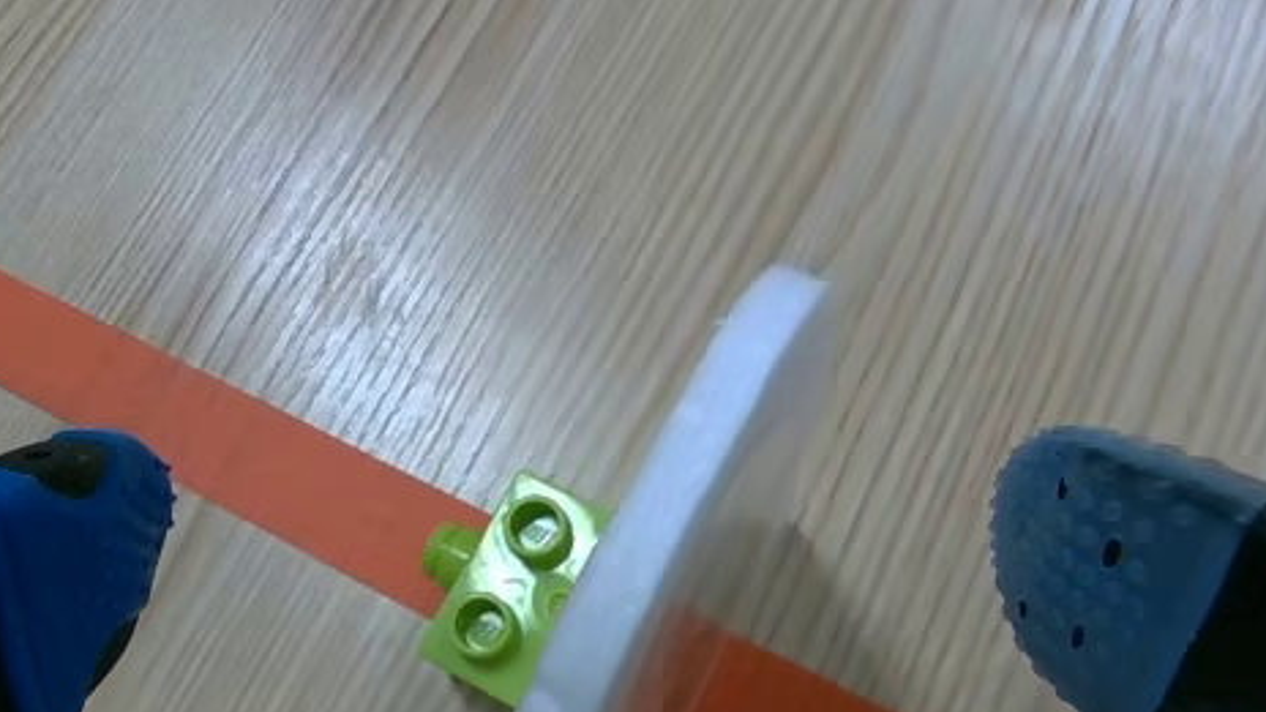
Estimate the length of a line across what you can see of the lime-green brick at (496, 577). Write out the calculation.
True size ≈ 3.3 cm
Opposite edges: (450, 677), (541, 481)
Apparent size = sqrt((541 - 450)^2 + (677 - 481)^2) = 216 px
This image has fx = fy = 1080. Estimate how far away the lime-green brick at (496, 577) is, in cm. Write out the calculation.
Depth = focal length * true size / apparent size = 1080 * 3.3 / 216 = 16.5 cm
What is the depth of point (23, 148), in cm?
22.8
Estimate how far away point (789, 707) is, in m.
0.165
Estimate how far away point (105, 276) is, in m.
0.213
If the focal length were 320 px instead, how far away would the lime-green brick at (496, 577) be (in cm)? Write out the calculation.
Depth = focal length * true size / apparent size = 320 * 3.3 / 216 = 4.9 cm
